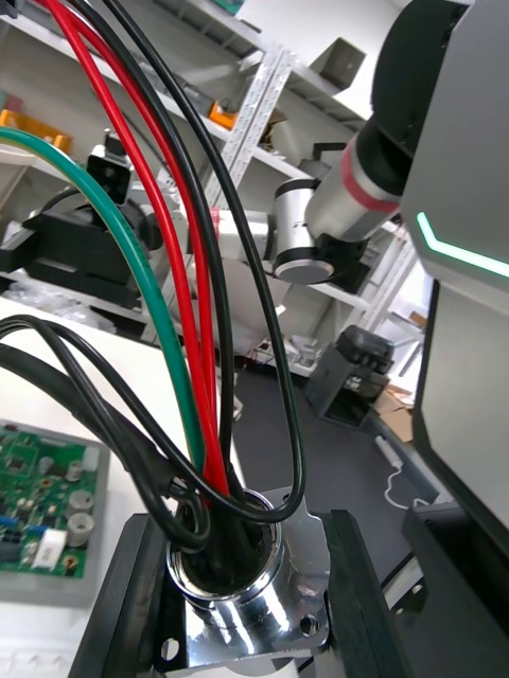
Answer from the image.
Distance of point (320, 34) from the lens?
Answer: around 2.62 m
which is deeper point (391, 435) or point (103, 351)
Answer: point (391, 435)
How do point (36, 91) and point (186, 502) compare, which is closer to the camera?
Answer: point (186, 502)
